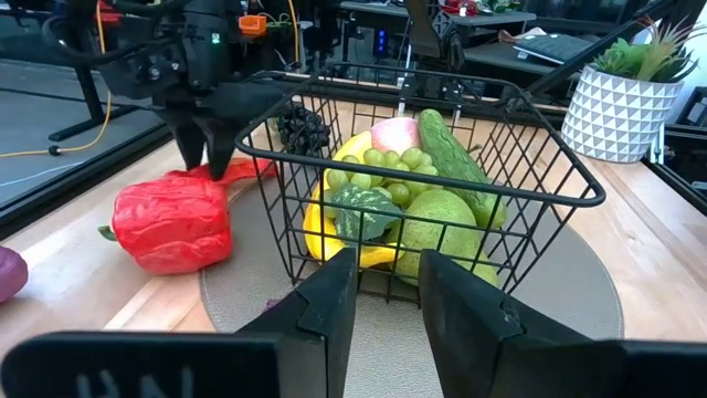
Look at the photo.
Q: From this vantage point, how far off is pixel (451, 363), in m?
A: I'd estimate 0.078 meters.
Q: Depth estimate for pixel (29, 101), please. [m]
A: It's 2.984 meters away.
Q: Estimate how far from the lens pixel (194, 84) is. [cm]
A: Approximately 31.7 centimeters.
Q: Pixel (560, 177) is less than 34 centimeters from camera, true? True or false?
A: false
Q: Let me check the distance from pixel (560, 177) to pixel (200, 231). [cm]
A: It's about 46.5 centimeters.
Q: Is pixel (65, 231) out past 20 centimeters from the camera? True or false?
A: true
